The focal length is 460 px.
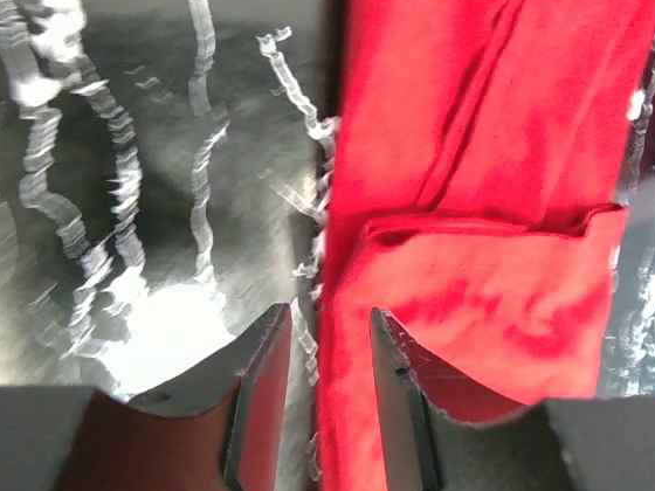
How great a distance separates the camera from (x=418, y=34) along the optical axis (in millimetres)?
191

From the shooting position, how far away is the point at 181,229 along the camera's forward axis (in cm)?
17.2

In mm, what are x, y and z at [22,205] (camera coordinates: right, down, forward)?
(-96, -13, 145)

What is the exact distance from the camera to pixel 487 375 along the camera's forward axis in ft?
0.808

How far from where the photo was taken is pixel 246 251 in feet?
0.616

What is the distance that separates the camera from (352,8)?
180mm

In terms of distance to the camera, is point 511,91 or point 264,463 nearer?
point 264,463

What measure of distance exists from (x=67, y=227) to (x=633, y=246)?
397 millimetres

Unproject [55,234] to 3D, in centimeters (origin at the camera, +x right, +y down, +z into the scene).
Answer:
(-9.0, -0.4, 15.1)

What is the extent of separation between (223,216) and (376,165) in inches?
2.67

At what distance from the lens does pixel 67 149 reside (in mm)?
147

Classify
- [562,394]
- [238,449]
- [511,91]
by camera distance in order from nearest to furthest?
[238,449]
[511,91]
[562,394]

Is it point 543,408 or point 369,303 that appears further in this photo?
point 369,303

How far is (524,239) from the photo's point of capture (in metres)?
0.231

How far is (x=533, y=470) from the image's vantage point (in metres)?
0.036

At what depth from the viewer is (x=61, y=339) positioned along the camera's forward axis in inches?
6.27

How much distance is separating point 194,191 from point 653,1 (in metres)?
0.296

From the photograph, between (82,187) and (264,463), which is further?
(82,187)

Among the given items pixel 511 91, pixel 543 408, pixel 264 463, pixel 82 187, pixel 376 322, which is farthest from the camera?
pixel 511 91

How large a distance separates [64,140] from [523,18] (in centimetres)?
20.7

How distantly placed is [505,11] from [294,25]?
10.9 cm

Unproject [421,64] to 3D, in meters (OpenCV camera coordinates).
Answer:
(0.040, -0.077, 0.196)

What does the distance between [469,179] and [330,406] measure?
0.427 feet
